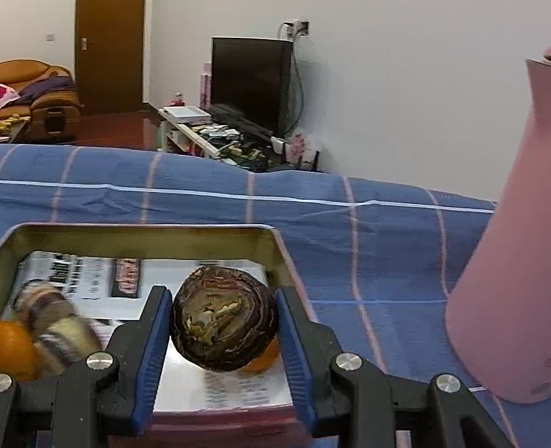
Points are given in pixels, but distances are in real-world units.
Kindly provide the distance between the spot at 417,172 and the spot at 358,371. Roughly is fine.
Looks like 1159 millimeters.
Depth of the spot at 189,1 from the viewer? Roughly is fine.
The depth is 2470 millimeters.
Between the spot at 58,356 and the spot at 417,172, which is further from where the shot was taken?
Probably the spot at 417,172.
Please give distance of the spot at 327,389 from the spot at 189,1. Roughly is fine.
It comes to 3188 millimeters.
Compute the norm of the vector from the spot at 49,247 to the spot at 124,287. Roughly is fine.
Best guess: 70 millimeters.
